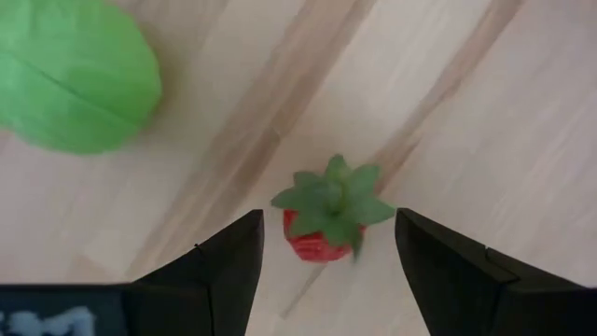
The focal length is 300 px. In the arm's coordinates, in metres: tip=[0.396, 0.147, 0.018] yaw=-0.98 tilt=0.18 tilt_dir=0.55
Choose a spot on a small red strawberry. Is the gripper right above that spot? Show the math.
Small red strawberry: at (321, 224)
Spot straight below the gripper: (324, 208)
Gap right in the image ≈ -0.001 m
Gap up in the image ≈ -0.007 m
Image right, in the arm's axes = (cos(yaw), sin(yaw)) = (cos(-0.98), sin(-0.98)) = (0.557, -0.830)
Image up, in the arm's axes = (-sin(yaw), cos(yaw)) = (0.830, 0.557)
Move = gap right × image right + gap up × image up = -0.001 × (0.557, -0.830) + (-0.007) × (0.830, 0.557) = (-0.006, -0.003) m
Goal = tip + move = (0.396, 0.147) + (-0.006, -0.003) = (0.390, 0.144) m
Length of the move = √((-0.006)² + (-0.003)²) = 0.007 m
Lined up (within 0.02 m)? 0.007 < 0.02, so yes
